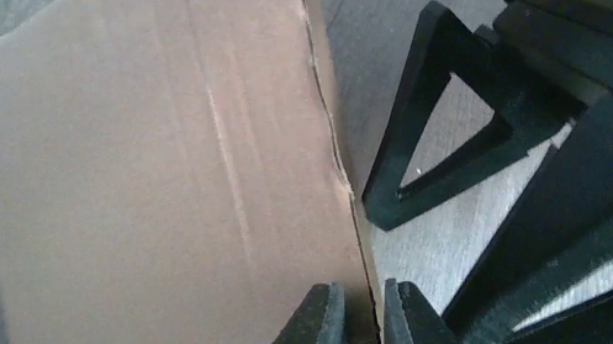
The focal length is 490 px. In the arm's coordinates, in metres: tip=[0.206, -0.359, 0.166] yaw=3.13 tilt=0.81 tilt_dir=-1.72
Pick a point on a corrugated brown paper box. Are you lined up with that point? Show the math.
Corrugated brown paper box: at (165, 196)
Where the gripper would land if lowered straight down: (364, 312)
Offset right in the picture ≈ -0.049 m
Offset up in the picture ≈ 0.029 m
Picture right, in the arm's axes = (cos(yaw), sin(yaw)) = (cos(3.13), sin(3.13)) = (-1.000, 0.012)
Picture up, in the arm's axes = (-sin(yaw), cos(yaw)) = (-0.012, -1.000)
Move = offset right × picture right + offset up × picture up = -0.049 × (-1.000, 0.012) + 0.029 × (-0.012, -1.000) = (0.049, -0.030) m
Target = tip + move = (0.206, -0.359) + (0.049, -0.030) = (0.255, -0.389) m
Distance to move = √(0.049² + (-0.030)²) = 0.057 m
Lined up (within 0.02 m)? 0.057 ≥ 0.02, so no
